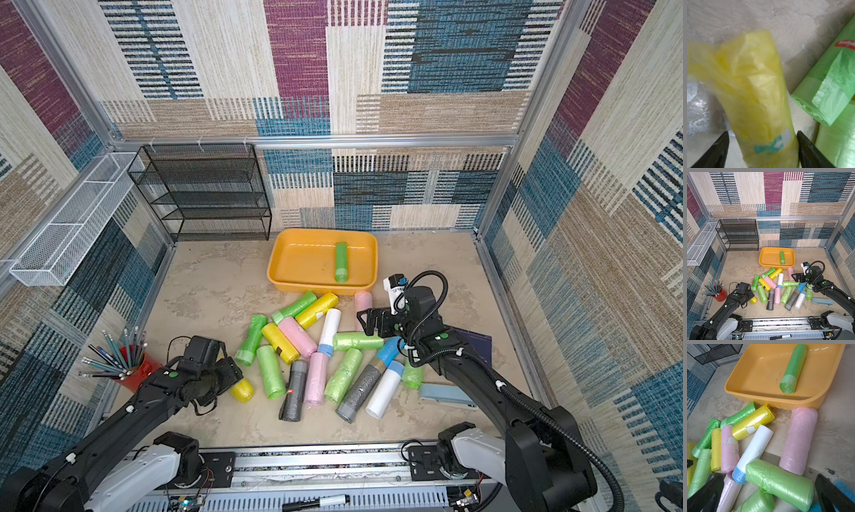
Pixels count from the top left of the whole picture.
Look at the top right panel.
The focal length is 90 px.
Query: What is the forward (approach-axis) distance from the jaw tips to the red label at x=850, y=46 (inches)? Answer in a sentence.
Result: Measured along the approach axis, the fingertips are short of the red label at x=850, y=46 by 1.3 inches.
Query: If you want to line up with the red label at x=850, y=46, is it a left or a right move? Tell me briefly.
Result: The red label at x=850, y=46 lies to the gripper's right.
